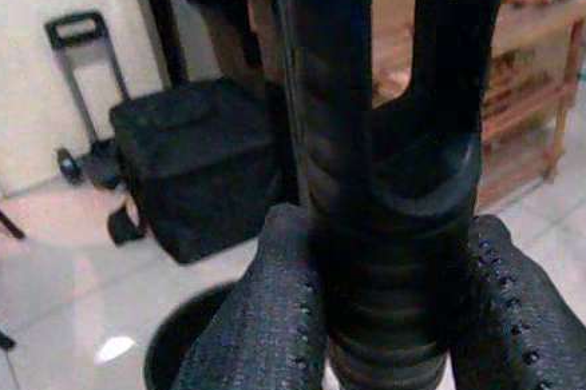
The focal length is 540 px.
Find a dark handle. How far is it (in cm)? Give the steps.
Position in the image: (60, 42)
Opposite edges: (48, 37), (103, 20)
Apparent span = sqrt((103 - 48)^2 + (37 - 20)^2) = 58 px
Real span ≈ 14.0 cm
Distance from the camera = focal length * real span / apparent span = 540 * 14.0 / 58 = 130.3 cm
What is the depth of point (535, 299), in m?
0.072
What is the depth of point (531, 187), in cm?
132.6
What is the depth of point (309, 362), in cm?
6.3
